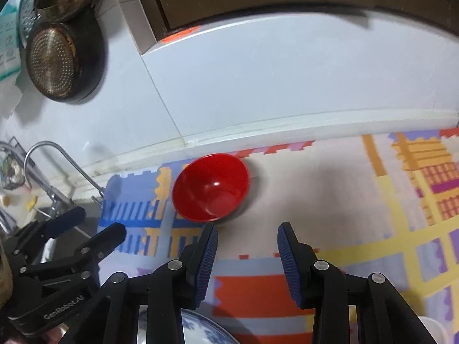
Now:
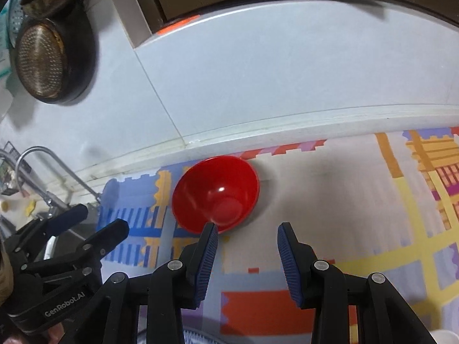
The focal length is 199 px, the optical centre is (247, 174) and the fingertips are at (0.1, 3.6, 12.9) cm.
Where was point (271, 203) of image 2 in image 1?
[262, 196]
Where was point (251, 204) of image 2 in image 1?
[243, 197]
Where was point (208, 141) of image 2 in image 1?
[206, 141]
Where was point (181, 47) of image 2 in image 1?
[184, 55]
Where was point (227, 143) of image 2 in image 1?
[223, 143]
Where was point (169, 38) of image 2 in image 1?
[172, 46]
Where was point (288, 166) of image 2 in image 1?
[278, 164]
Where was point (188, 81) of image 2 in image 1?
[189, 86]
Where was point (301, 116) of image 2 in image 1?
[291, 119]
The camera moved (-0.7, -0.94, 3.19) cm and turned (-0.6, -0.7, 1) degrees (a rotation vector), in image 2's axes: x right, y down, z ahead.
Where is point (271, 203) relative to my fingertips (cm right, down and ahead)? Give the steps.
Same point in image 1: (262, 196)
Lens distortion: small
Without the rotation = (262, 196) rotated by (0.6, 0.7, -1) degrees = (265, 194)
Parallax in y = 194 - 203 = -9 px, too small to triangulate
Estimated depth: about 29.2 cm
Right of the camera = (x - centre x) * depth / focal length = (271 - 247) * 29.2 / 199 = 3.5 cm
Down from the camera = (y - centre y) * depth / focal length = (203 - 174) * 29.2 / 199 = 4.3 cm
From the fingertips = (right, down, depth) - fingertips = (3.5, 4.3, 29.2) - (0.1, 3.6, 12.9) = (3.4, 0.7, 16.3) cm
If I closed now, would that point be between the fingertips? no
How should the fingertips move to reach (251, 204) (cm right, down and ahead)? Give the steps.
Same point in image 1: (243, 197)
Lens distortion: small
Without the rotation = (243, 197) rotated by (0.6, 0.7, -1) degrees = (246, 195)
Parallax in y = 195 - 204 = -9 px, too small to triangulate
Estimated depth: about 23.5 cm
Right of the camera = (x - centre x) * depth / focal length = (251 - 247) * 23.5 / 199 = 0.5 cm
Down from the camera = (y - centre y) * depth / focal length = (204 - 174) * 23.5 / 199 = 3.5 cm
From the fingertips = (right, down, depth) - fingertips = (0.5, 3.5, 23.5) - (0.1, 3.6, 12.9) = (0.4, -0.1, 10.6) cm
If I closed now, would that point be between the fingertips? no
